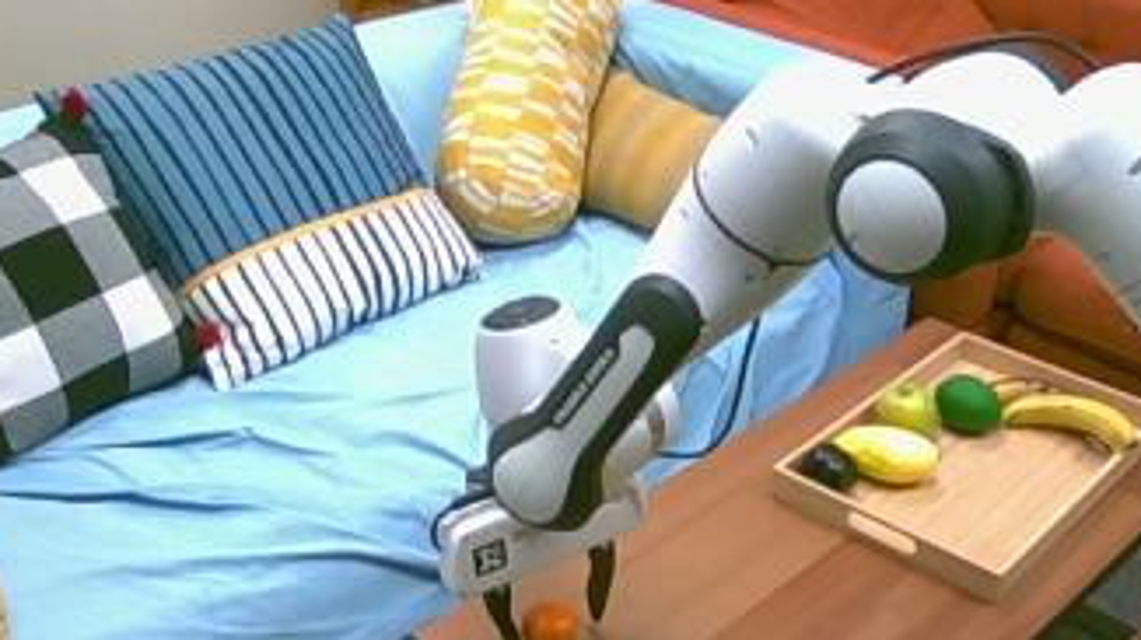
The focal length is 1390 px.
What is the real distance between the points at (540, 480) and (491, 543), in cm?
19.3
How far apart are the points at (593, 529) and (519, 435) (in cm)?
24.4
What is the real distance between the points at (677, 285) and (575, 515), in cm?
21.1
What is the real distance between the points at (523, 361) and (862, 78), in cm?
37.5
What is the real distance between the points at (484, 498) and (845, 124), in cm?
49.2
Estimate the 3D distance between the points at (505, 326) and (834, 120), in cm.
35.8
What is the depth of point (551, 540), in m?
1.253
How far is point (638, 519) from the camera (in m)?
1.300
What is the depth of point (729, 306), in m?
0.961
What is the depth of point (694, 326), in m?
0.956
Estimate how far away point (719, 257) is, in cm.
94.7
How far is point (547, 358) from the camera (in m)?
1.128
